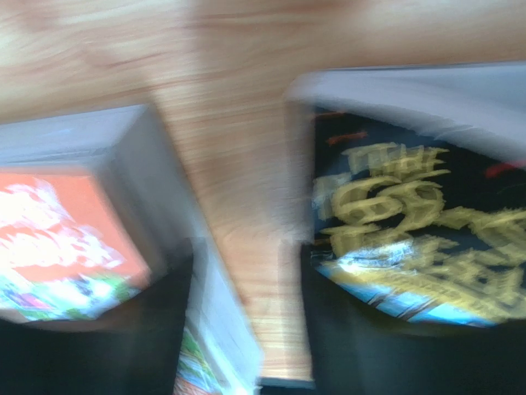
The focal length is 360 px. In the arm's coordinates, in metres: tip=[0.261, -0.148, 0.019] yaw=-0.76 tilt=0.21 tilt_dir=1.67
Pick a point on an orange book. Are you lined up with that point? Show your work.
Orange book: at (0, 222)
Spot straight below the gripper: (251, 226)
Error right in the picture: about -0.084 m
Error up in the picture: about 0.024 m
Picture right, in the arm's axes = (cos(yaw), sin(yaw)) = (cos(-0.76), sin(-0.76)) = (0.725, -0.689)
Picture up, in the arm's axes = (-sin(yaw), cos(yaw)) = (0.689, 0.725)
Move = error right * picture right + error up * picture up = -0.084 * (0.725, -0.689) + 0.024 * (0.689, 0.725) = (-0.044, 0.075) m
New position = tip + move = (0.261, -0.148) + (-0.044, 0.075) = (0.217, -0.073) m
Length of the move = sqrt((-0.044)^2 + 0.075^2) = 0.087 m
Lined up (within 0.02 m)? 0.087 >= 0.02, so no
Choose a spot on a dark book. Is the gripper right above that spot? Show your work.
Dark book: at (453, 238)
Spot straight below the gripper: (251, 226)
Error right in the picture: about 0.065 m
Error up in the picture: about 0.036 m (measured in the arm's xy plane; from this camera angle, the point appears below the landing spot)
Picture right, in the arm's axes = (cos(yaw), sin(yaw)) = (cos(-0.76), sin(-0.76)) = (0.725, -0.689)
Picture up, in the arm's axes = (-sin(yaw), cos(yaw)) = (0.689, 0.725)
Move = error right * picture right + error up * picture up = 0.065 * (0.725, -0.689) + 0.036 * (0.689, 0.725) = (0.072, -0.019) m
New position = tip + move = (0.261, -0.148) + (0.072, -0.019) = (0.333, -0.167) m
Length of the move = sqrt(0.072^2 + (-0.019)^2) = 0.074 m
Lined up (within 0.02 m)? 0.074 >= 0.02, so no
